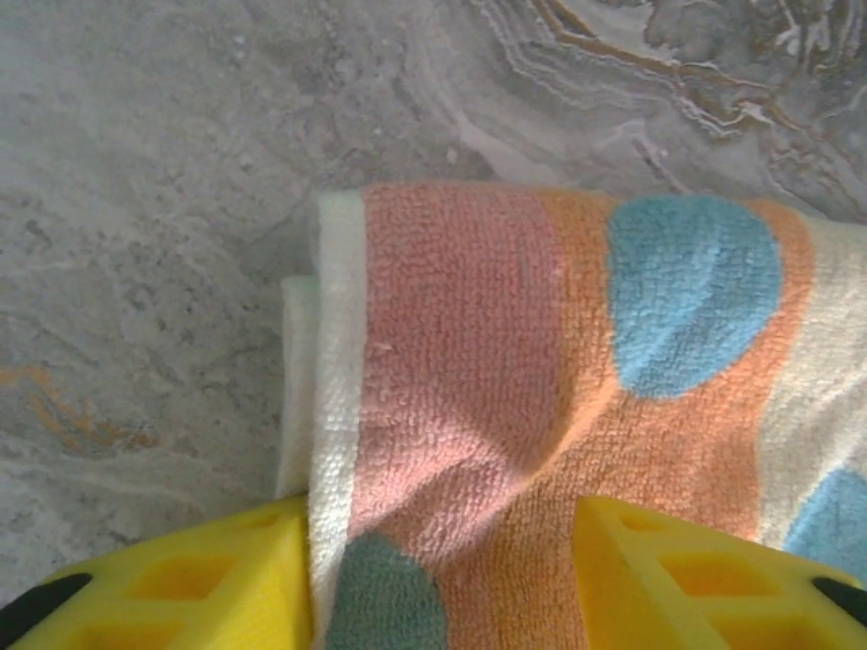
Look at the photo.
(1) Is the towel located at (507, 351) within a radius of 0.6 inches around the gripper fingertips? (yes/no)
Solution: No
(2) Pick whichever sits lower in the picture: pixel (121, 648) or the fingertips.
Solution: Pixel (121, 648)
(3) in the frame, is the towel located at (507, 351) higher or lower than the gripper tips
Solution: Higher
